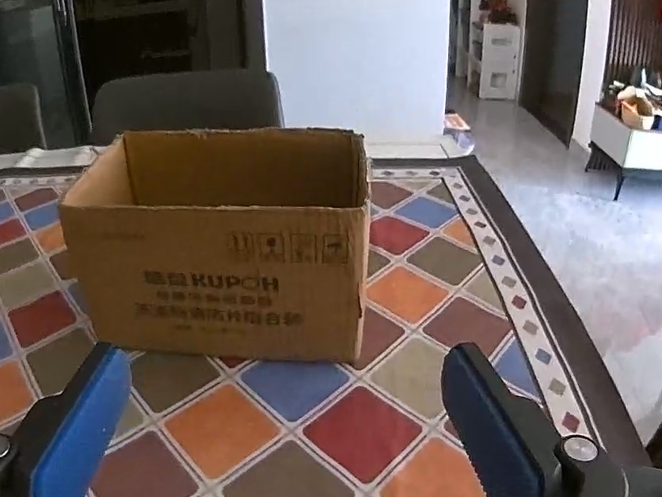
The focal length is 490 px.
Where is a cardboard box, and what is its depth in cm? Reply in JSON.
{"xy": [219, 243], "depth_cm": 34.3}
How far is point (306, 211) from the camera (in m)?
0.322
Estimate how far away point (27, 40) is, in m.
1.665
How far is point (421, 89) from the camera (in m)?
1.558
